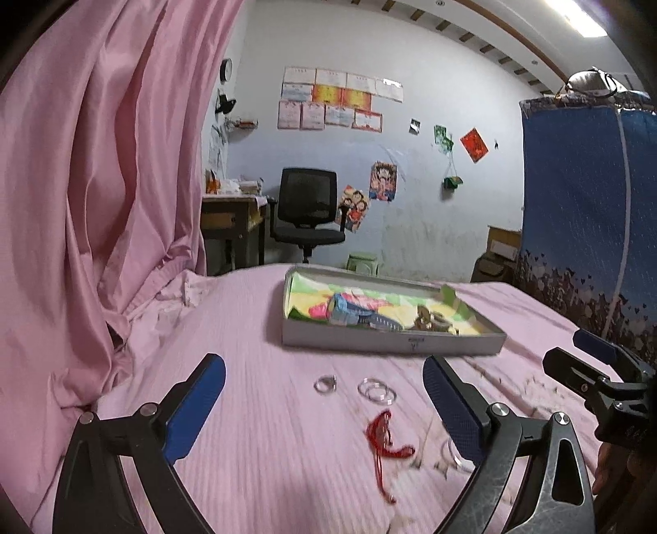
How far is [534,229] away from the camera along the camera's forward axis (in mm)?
1051

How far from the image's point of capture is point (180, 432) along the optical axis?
2.42 inches

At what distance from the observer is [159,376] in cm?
19.4

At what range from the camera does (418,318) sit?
34.6 centimetres

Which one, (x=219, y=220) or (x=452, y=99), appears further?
(x=452, y=99)

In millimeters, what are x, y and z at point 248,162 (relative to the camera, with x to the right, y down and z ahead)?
(-633, -1026, 1855)

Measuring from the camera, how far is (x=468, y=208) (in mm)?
2262

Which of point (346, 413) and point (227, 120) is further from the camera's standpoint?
point (227, 120)

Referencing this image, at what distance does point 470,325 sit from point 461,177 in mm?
2405

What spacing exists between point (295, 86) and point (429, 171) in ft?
4.835

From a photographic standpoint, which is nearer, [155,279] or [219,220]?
[155,279]

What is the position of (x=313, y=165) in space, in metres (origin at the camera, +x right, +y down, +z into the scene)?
(-0.093, -1.016, 1.952)

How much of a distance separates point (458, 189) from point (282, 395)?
8.724 feet

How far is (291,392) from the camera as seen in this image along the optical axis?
20.4cm

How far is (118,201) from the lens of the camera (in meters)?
0.333

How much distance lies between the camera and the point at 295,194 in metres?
1.826

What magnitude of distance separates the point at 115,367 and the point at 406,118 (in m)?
2.590

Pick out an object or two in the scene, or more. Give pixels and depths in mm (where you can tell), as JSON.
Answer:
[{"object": "small ring", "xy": [325, 384]}, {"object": "red string bracelet", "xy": [384, 438]}, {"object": "shallow grey tray", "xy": [394, 342], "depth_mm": 286}, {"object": "blue watch", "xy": [348, 313], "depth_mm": 316}, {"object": "blue wardrobe", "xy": [582, 212]}, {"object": "pink curtain", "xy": [82, 204]}]
